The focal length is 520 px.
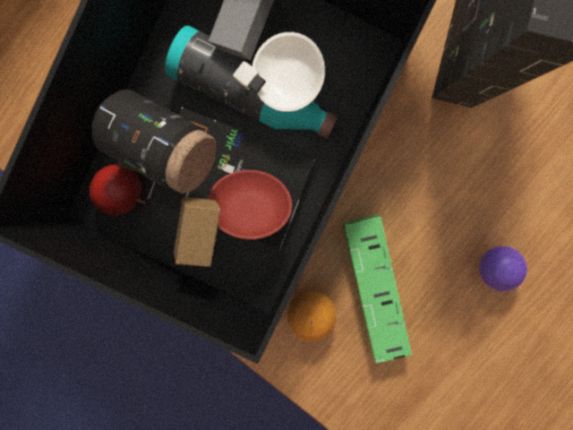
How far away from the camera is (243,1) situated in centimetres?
56.7

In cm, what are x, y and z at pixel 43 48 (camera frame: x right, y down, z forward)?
(-30.6, -21.0, 67.4)

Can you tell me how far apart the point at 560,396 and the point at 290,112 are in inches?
20.16

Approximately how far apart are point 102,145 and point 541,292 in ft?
1.84

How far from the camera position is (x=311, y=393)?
686mm

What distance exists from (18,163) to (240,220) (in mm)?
234

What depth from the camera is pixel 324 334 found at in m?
0.63

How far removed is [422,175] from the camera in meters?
0.66

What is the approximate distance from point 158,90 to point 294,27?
0.618ft

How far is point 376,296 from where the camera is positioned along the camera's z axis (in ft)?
2.09

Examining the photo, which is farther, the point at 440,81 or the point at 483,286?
the point at 483,286

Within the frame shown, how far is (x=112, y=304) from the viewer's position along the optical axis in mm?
1358

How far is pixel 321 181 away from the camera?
664 mm

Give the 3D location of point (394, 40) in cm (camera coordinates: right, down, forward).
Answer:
(13.6, -22.0, 64.8)

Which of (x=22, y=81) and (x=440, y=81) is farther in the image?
(x=22, y=81)

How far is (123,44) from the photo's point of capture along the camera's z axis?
60.6 centimetres

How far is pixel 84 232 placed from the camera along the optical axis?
25.66 inches

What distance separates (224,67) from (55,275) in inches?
38.44

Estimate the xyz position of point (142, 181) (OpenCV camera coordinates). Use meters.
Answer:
(-0.183, -0.043, 0.676)

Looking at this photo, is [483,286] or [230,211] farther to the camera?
[483,286]

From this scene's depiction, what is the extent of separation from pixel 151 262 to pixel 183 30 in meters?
0.28
